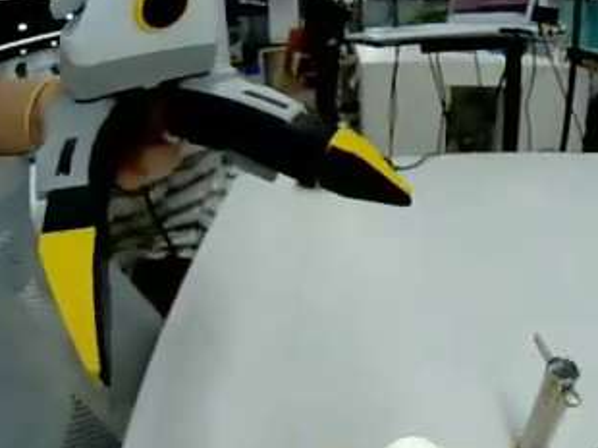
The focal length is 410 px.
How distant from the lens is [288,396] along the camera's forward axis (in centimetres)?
20.6

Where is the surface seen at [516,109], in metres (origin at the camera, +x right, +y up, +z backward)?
(0.426, 0.250, -0.731)

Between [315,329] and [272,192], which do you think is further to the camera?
[272,192]

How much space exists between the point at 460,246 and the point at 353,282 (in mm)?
95

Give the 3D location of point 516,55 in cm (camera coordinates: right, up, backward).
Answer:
(39.8, 34.8, -67.4)

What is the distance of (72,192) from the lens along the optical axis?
136 millimetres

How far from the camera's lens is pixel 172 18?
0.532 feet

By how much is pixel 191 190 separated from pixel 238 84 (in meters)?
0.643

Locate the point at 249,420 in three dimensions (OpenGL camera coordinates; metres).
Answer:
(-0.030, -0.100, -0.196)

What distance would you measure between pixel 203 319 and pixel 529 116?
1972mm

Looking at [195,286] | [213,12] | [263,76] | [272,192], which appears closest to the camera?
[213,12]

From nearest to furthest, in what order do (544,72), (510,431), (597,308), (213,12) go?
(510,431), (213,12), (597,308), (544,72)

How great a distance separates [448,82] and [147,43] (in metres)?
1.882

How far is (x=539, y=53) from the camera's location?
1.850m

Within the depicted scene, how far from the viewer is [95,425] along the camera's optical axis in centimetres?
20.9

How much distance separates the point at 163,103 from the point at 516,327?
23.8cm

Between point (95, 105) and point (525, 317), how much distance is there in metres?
0.267

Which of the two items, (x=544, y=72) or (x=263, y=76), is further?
(x=263, y=76)

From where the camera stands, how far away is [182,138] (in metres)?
0.206

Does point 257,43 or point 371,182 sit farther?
point 257,43

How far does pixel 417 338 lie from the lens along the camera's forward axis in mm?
227

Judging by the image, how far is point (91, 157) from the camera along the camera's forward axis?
0.485 ft

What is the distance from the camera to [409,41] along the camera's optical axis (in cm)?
50.8
